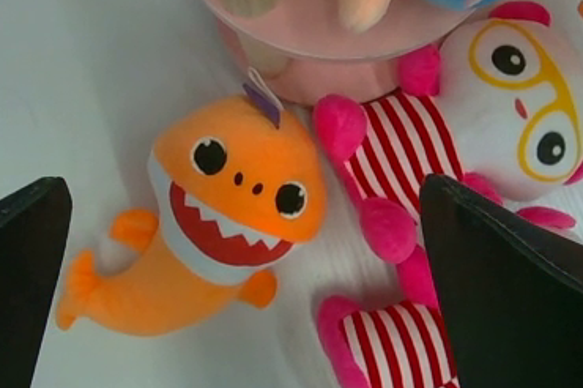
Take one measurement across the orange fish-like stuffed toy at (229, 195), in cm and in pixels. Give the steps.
Real size ~ 18.9 cm
Edges: (135, 335), (287, 112)
Apparent size = sqrt((287 - 135)**2 + (335 - 112)**2) = 270 px
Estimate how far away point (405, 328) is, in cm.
38.1
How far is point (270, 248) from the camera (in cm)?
38.7
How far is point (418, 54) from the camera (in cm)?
41.3
